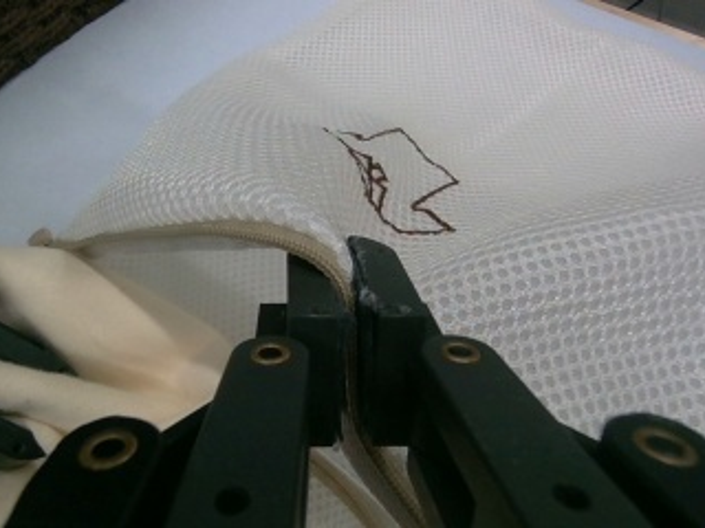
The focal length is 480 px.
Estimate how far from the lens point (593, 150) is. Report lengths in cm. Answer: 25.9cm
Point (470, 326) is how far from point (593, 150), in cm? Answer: 16.4cm
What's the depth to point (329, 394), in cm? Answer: 8.0cm
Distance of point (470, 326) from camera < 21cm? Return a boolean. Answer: True
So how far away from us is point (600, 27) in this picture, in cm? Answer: 30.5cm
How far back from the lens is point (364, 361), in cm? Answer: 8.3cm
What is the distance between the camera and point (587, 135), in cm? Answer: 26.4cm
